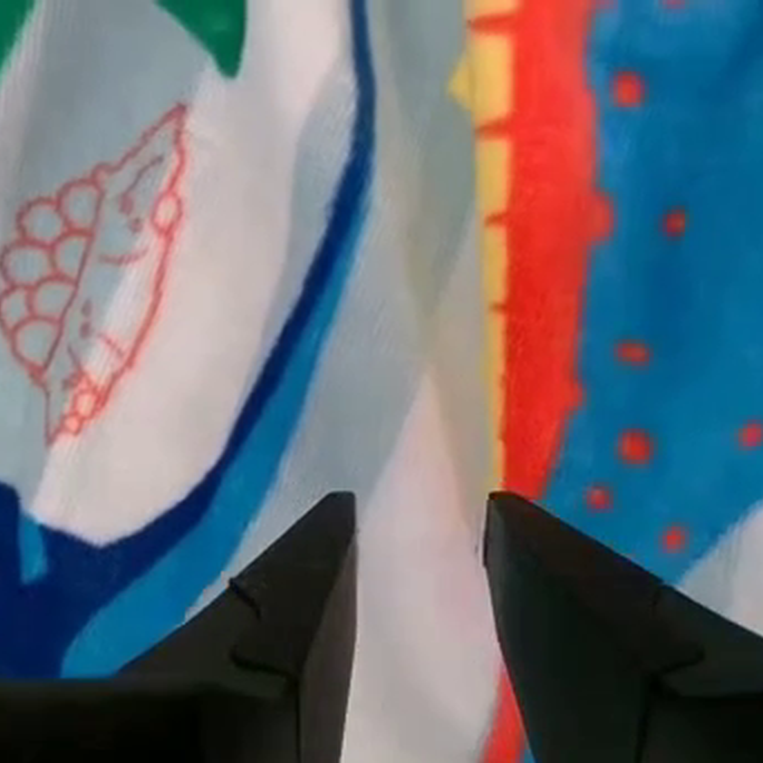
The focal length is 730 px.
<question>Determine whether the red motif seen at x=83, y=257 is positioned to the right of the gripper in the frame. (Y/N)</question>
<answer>N</answer>
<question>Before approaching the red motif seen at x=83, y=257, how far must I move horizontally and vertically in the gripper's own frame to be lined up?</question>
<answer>The gripper should go 0.077 metres to the left and 0.028 metres up.</answer>
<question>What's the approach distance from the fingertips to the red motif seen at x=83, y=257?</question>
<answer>0.075 metres from the fingertips.</answer>
